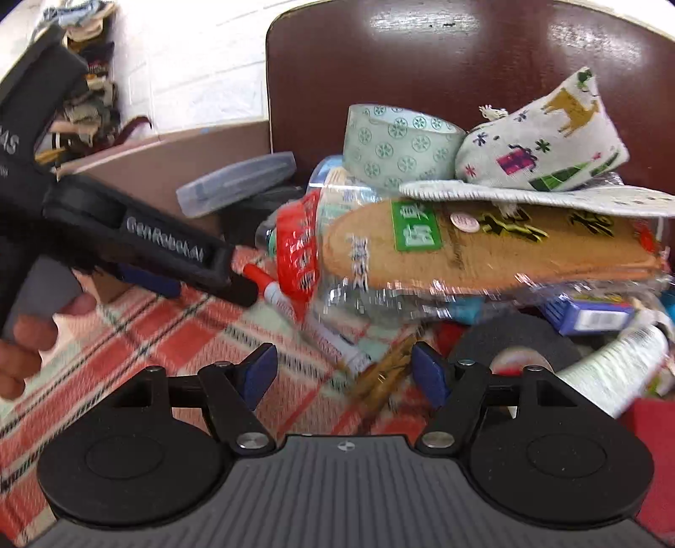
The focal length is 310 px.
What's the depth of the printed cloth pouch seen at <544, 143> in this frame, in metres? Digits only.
0.146
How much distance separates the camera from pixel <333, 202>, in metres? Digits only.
0.197
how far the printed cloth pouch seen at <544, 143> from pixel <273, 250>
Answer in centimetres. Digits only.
18.9
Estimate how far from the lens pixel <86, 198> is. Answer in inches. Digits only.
3.2
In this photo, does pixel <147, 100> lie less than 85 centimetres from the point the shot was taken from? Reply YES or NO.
YES
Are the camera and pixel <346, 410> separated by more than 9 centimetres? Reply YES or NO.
YES
